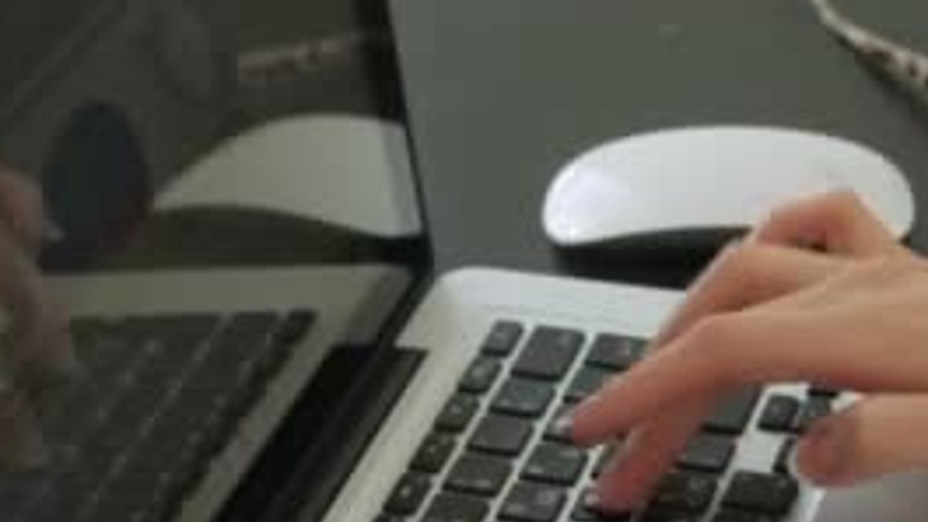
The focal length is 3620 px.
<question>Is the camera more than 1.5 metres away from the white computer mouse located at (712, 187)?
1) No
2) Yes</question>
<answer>1)</answer>
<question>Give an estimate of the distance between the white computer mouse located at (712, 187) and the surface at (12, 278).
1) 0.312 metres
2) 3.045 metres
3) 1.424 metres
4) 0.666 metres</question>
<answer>1)</answer>
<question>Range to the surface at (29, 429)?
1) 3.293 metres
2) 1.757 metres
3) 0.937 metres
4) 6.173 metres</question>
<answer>3)</answer>
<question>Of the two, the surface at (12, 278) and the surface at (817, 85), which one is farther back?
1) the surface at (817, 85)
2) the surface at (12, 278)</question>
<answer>1)</answer>
